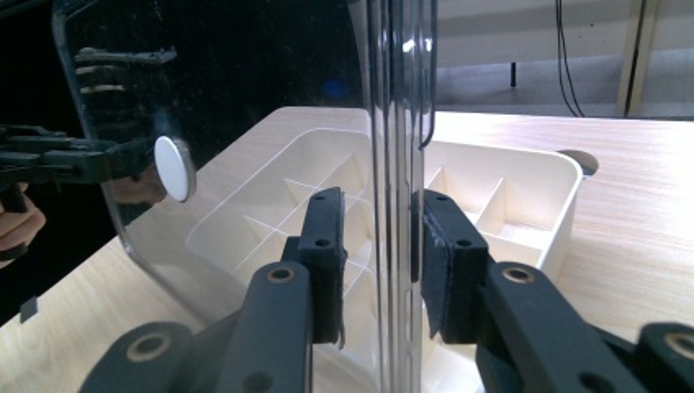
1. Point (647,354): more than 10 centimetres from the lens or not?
No
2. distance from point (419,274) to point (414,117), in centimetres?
Best guess: 3.9 centimetres.
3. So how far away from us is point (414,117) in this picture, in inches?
It's about 3.0 inches away.
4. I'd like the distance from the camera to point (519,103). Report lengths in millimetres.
Maybe 1509 millimetres.
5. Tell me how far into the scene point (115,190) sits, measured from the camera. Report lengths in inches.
Around 11.8 inches.
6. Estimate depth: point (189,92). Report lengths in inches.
8.1 inches.
